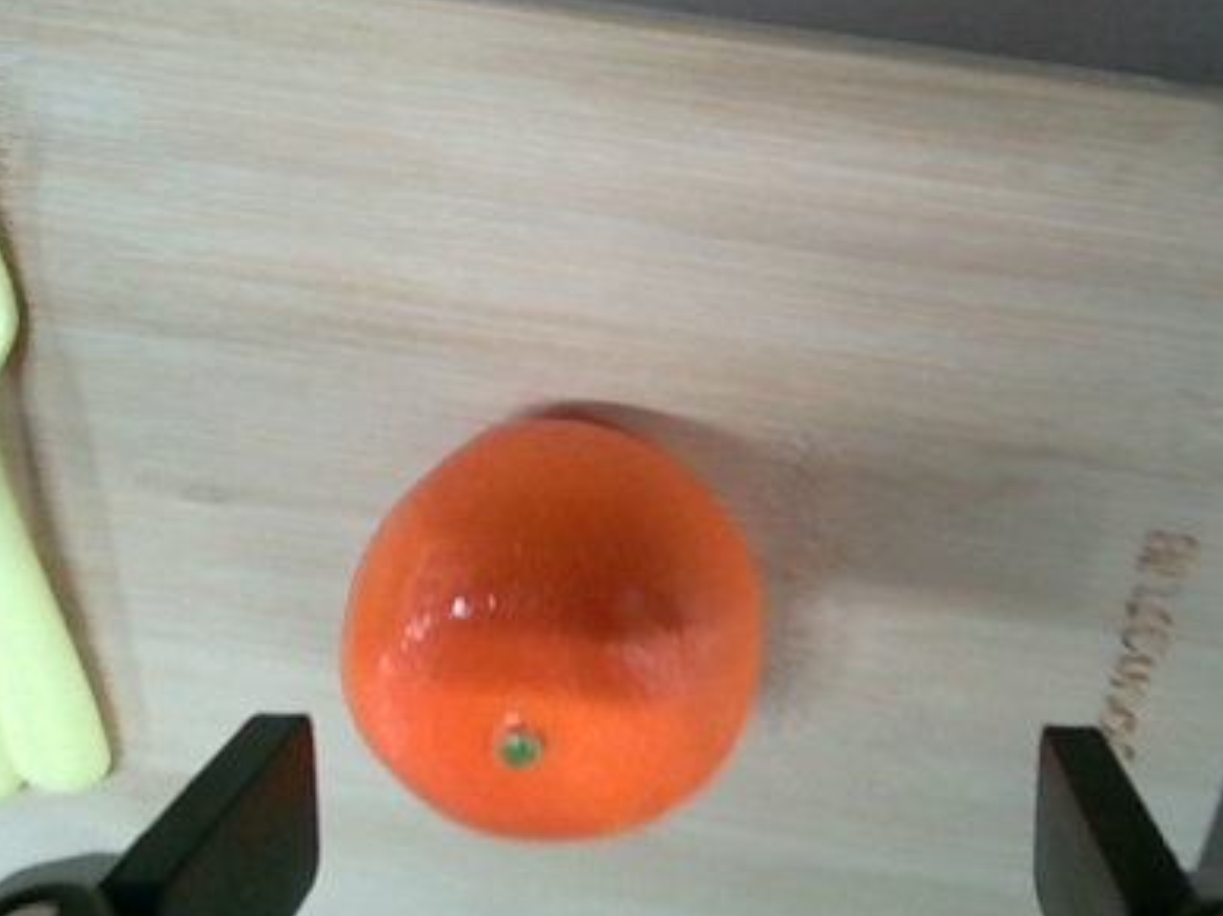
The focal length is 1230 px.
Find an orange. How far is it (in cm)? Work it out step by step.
Position in the image: (551, 608)
Edge pixels: (406, 785), (704, 488)
Span in the image = √((704 - 406)² + (785 - 488)²) = 421 px
Real span ≈ 7.2 cm
Depth = focal length · real span / span in the image = 1230 · 7.2 / 421 = 21.0 cm
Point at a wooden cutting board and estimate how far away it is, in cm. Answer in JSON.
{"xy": [1009, 339], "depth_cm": 22.9}
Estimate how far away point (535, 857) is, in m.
0.287
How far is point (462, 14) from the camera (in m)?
0.215
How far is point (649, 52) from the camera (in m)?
0.215
